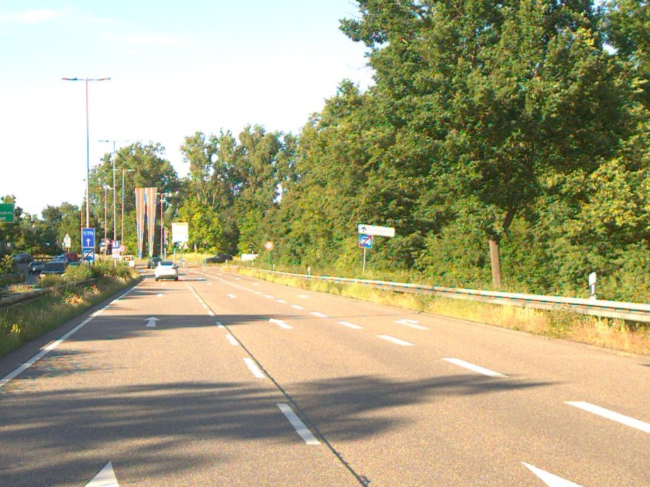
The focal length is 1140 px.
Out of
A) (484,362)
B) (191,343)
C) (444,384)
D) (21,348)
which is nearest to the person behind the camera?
(444,384)

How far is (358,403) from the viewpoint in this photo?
12719 mm

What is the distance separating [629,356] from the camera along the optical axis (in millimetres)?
19664

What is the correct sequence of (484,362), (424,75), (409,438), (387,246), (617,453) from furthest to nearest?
(387,246)
(424,75)
(484,362)
(409,438)
(617,453)

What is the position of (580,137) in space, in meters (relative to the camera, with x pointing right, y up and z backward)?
(7.16, 2.86, -33.39)

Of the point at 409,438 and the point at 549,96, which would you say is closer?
the point at 409,438

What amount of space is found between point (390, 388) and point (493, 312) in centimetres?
1550

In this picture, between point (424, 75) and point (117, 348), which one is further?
point (424, 75)

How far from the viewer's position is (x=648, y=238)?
3396cm

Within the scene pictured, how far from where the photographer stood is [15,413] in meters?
11.3

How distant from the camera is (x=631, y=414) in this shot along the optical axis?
1214 cm

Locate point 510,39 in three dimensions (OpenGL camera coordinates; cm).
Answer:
(494, 524, -3157)

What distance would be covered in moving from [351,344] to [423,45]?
1304cm

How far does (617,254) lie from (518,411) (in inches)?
849

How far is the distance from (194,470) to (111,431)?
205 centimetres

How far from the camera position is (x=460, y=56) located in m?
31.7

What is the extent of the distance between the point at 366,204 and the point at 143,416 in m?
54.9

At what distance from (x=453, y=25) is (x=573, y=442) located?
22368 millimetres

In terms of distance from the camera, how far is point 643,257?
31662 mm

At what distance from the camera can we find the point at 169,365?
17.1m

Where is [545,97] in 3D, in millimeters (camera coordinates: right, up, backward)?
(5827, 3715, -31293)

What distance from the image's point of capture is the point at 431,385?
14.7 meters

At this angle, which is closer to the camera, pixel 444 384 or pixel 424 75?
pixel 444 384
